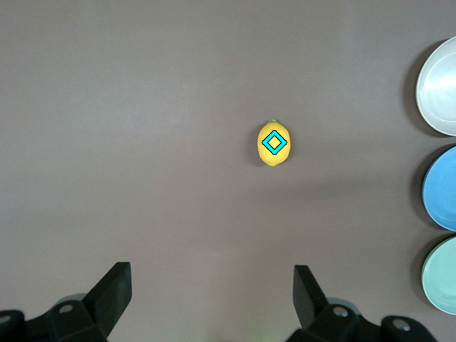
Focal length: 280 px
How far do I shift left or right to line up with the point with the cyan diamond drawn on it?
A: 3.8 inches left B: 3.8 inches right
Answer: B
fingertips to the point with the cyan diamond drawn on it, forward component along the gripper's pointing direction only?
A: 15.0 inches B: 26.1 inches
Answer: A
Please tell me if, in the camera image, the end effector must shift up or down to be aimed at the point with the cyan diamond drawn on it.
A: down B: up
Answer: B
